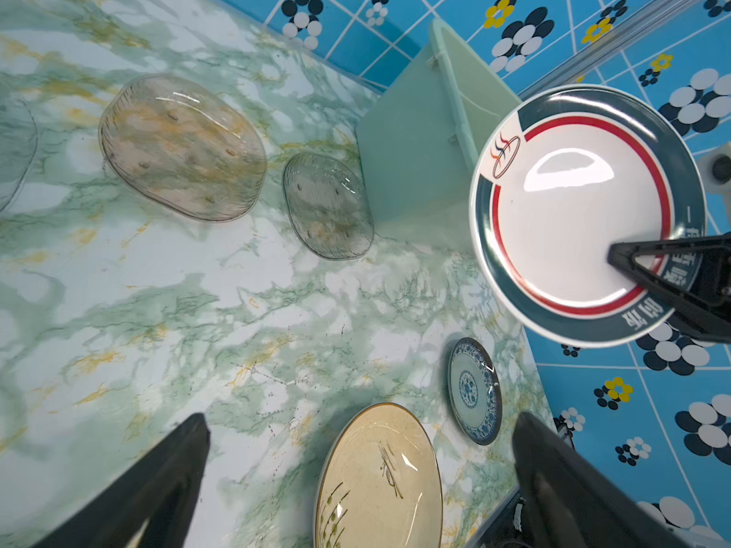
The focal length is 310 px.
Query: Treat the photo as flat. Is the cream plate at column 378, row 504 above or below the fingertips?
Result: The cream plate at column 378, row 504 appears below the fingertips in the photo.
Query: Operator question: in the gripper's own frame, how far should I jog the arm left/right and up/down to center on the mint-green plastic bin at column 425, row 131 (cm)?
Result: The gripper should go 9.3 centimetres to the right and 3.6 centimetres up.
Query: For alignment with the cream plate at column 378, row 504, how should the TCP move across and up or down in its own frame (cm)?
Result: The alignment correction needed for the cream plate at column 378, row 504 in the gripper's frame is 2.7 centimetres to the right and 30.1 centimetres down.
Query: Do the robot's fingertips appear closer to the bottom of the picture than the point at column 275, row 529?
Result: No.
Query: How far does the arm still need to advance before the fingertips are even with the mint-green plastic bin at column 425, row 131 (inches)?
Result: 14.6 inches in the pointing direction.
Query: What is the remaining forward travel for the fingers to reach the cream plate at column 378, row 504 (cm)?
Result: 12.8 centimetres in the pointing direction.
